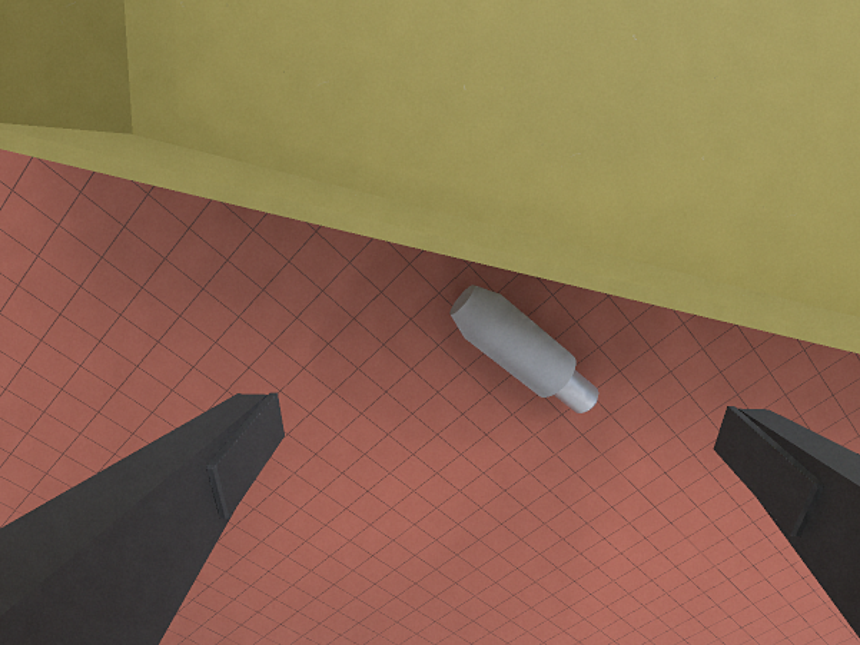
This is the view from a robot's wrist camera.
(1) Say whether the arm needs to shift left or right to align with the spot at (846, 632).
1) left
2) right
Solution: 2
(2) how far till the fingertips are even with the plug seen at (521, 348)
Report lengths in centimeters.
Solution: 1.3 cm
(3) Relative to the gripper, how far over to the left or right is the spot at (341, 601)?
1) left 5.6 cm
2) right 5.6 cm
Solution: 1
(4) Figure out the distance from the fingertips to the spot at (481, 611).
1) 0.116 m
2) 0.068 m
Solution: 1
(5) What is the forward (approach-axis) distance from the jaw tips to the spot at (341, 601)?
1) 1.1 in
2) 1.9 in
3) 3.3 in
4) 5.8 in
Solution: 1
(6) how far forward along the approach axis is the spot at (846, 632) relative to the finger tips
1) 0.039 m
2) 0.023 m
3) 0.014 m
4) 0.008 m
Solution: 1
